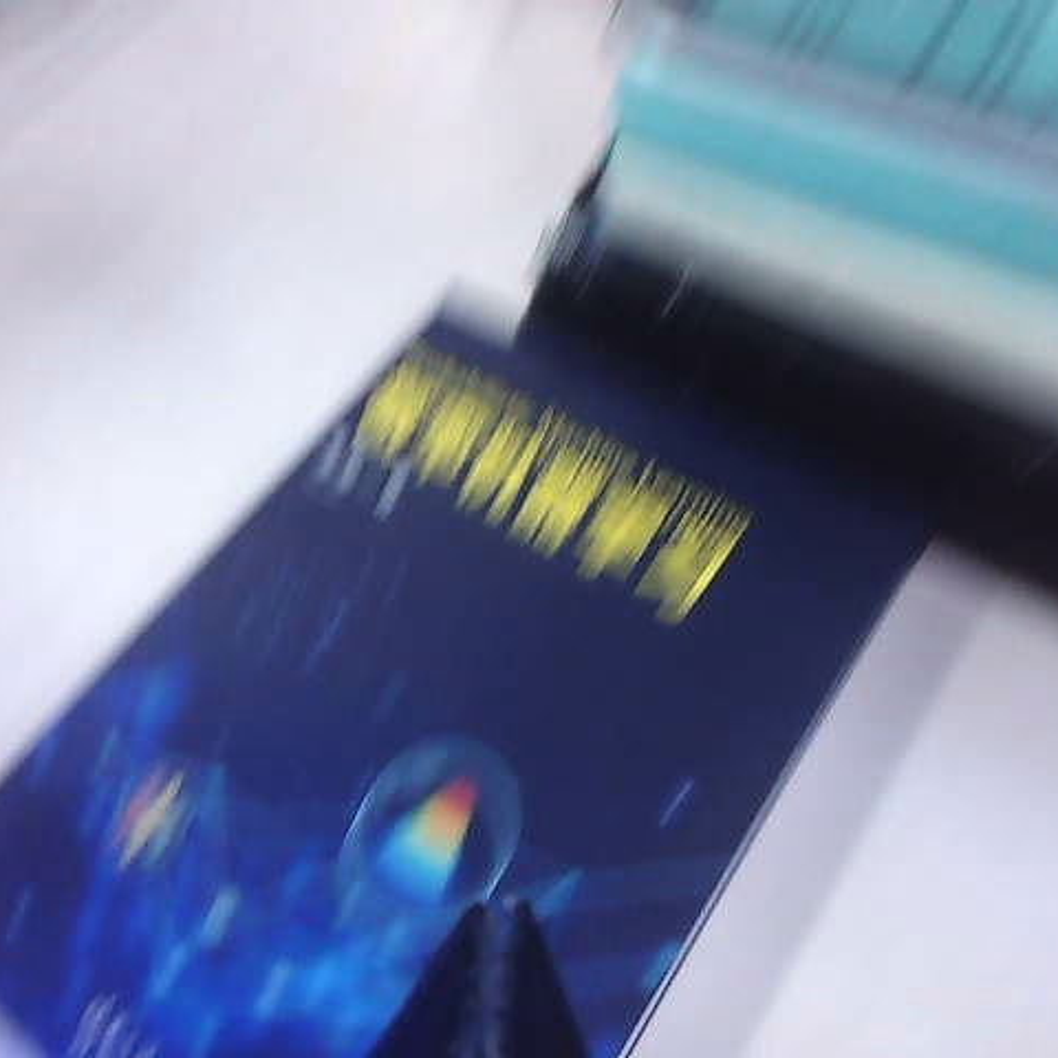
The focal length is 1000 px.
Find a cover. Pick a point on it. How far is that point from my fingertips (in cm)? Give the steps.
Where the fingertips would meet: at (507, 916), depth ≈ 9.6 cm
Cover: at (523, 649), depth ≈ 30.4 cm
Forward = object depth - fingertip depth = 30.4 - 9.6 = 20.8 cm
Right of the fingertips ≈ -1.5 cm
Down from the fingertips ≈ 0.0 cm
Total distance = √(forward² + right² + down²) = √(20.8² + (-1.5)² + 0.0²) = 20.9 cm
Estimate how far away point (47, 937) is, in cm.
27.8
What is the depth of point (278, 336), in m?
0.403
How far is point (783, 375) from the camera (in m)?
0.327
